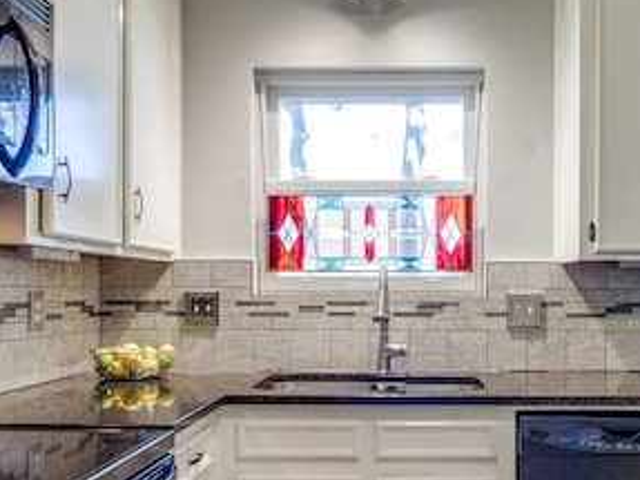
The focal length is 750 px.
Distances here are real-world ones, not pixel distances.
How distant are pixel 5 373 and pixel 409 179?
60.5 inches

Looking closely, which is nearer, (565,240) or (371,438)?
(371,438)

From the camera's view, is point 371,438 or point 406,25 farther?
point 406,25

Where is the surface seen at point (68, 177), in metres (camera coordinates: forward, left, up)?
(1.91, 0.60, 0.14)

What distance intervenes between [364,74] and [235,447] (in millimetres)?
1464

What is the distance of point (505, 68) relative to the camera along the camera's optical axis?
9.06 feet

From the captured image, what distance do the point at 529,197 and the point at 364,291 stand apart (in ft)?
2.27

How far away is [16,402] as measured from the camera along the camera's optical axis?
6.56ft

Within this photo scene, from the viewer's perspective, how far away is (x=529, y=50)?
2.76m

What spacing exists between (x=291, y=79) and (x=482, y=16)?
2.42ft

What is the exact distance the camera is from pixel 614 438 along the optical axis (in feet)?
6.62

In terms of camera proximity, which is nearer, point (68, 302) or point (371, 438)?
point (371, 438)

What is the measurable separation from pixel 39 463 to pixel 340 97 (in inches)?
76.6

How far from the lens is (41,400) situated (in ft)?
6.69

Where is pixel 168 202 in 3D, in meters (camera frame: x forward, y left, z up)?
(2.70, 0.52, 0.12)

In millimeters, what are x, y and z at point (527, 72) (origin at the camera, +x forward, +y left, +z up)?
(2751, -758, 601)

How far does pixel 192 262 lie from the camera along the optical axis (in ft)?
9.26

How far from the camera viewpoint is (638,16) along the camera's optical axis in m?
2.40

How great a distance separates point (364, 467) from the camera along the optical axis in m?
2.12

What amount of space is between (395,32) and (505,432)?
1.50m

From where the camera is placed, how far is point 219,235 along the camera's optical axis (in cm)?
283
